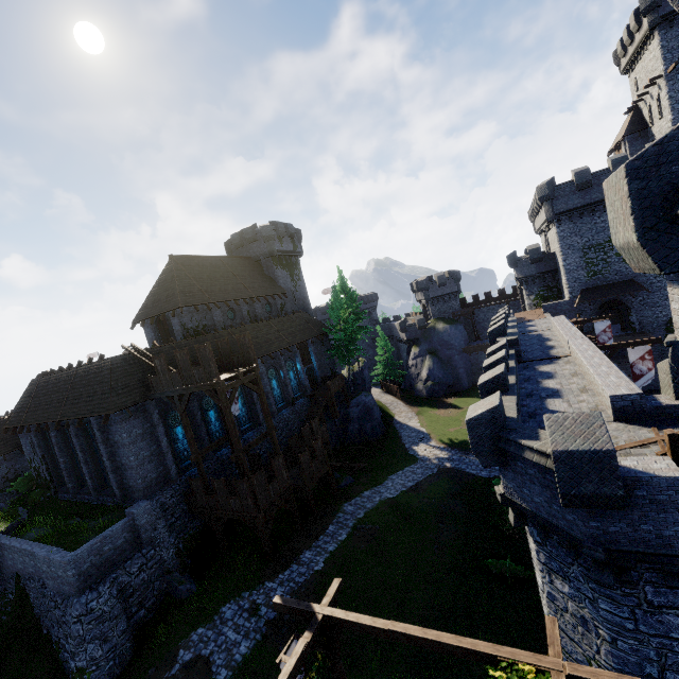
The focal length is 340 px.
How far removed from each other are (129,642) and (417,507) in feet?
60.0

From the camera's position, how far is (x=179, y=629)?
1697cm

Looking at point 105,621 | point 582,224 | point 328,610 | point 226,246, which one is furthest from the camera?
point 226,246

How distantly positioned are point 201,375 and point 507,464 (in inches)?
621

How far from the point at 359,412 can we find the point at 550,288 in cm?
2824

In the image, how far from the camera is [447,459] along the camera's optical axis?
105 ft

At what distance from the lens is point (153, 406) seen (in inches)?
869

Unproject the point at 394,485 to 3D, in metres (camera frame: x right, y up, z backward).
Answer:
(4.61, -12.32, -28.67)

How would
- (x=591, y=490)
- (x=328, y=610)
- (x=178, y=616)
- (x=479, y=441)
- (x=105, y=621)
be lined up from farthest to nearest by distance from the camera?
(x=178, y=616) > (x=105, y=621) > (x=479, y=441) > (x=328, y=610) > (x=591, y=490)

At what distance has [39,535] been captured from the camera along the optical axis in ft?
64.7

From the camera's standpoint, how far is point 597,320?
92.1 feet

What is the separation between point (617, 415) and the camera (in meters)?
12.3

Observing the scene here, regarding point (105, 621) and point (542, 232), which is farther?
point (542, 232)

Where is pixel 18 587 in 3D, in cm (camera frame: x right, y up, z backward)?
(-1897, -1464, -2006)

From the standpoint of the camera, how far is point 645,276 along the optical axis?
34188 millimetres

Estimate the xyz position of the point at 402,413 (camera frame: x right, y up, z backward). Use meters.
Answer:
(8.60, -10.04, -46.25)

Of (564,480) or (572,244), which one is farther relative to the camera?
(572,244)

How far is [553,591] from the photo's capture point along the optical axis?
1204cm

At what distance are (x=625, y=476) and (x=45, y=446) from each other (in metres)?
33.9

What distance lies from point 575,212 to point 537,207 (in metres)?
6.36

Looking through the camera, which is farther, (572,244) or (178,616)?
(572,244)

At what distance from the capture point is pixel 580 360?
57.1 ft

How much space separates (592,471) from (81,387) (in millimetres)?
27795
